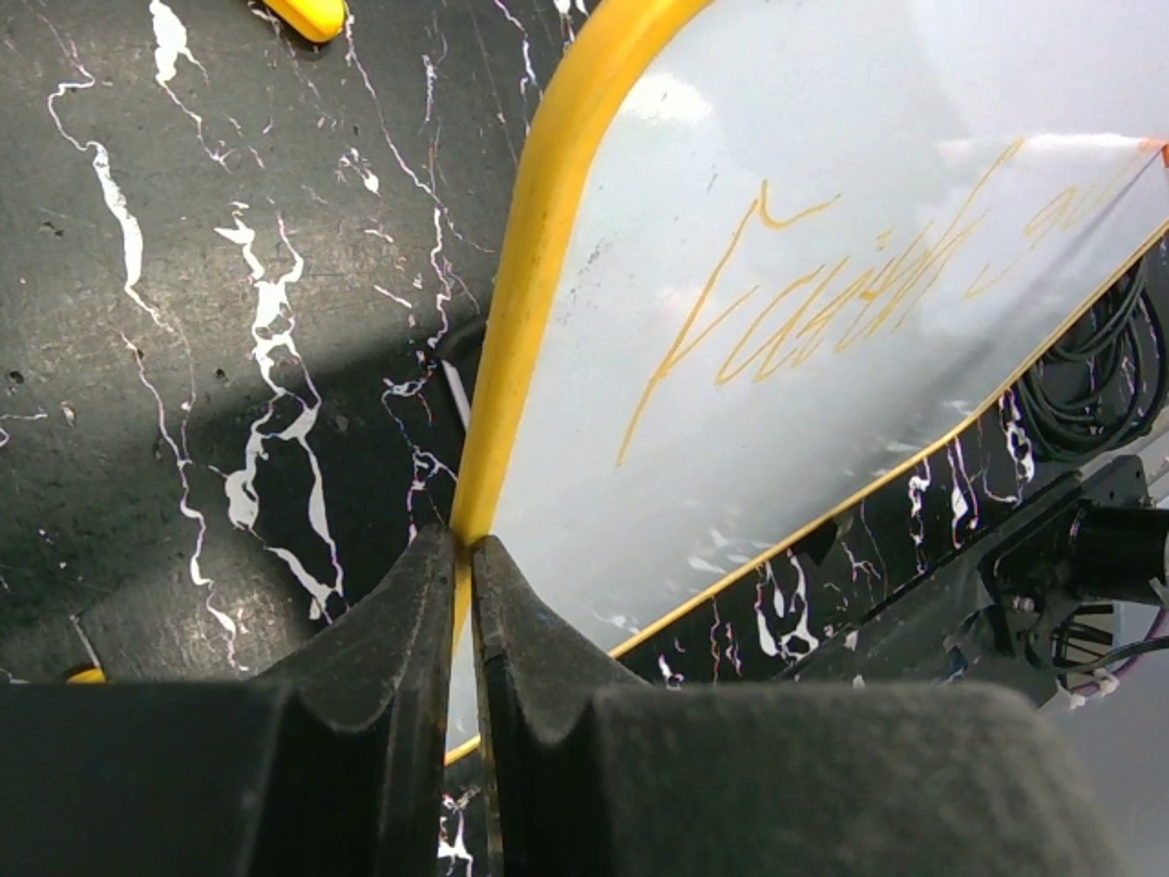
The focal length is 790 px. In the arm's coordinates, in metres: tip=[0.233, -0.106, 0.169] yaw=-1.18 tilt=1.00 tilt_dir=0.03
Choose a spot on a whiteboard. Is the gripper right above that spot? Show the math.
Whiteboard: pixel (875, 200)
Spot straight below the gripper: (259, 507)
Error right in the image ~ 0.056 m
Error up in the image ~ 0.060 m
Image right, in the arm's axes = (cos(yaw), sin(yaw)) = (cos(-1.18), sin(-1.18)) = (0.381, -0.925)
Image up, in the arm's axes = (-sin(yaw), cos(yaw)) = (0.925, 0.381)
Move = error right * image right + error up * image up = 0.056 * (0.381, -0.925) + 0.060 * (0.925, 0.381) = (0.077, -0.029) m
New position = tip + move = (0.233, -0.106) + (0.077, -0.029) = (0.310, -0.135) m
Distance to move = sqrt(0.077**2 + (-0.029)**2) = 0.082 m
Lined up (within 0.02 m)? 0.082 >= 0.02, so no
